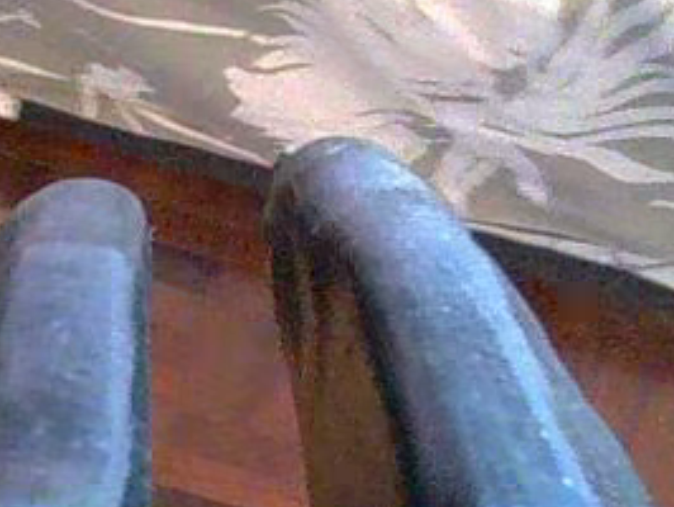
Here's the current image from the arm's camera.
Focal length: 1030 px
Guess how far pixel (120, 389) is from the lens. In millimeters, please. 62 mm
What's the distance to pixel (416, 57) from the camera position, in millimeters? 366 mm
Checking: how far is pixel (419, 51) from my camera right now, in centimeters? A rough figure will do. 36 cm
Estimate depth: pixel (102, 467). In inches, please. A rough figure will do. 2 in
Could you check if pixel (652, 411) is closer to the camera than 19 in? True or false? False
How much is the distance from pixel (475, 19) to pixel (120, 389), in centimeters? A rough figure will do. 30 cm
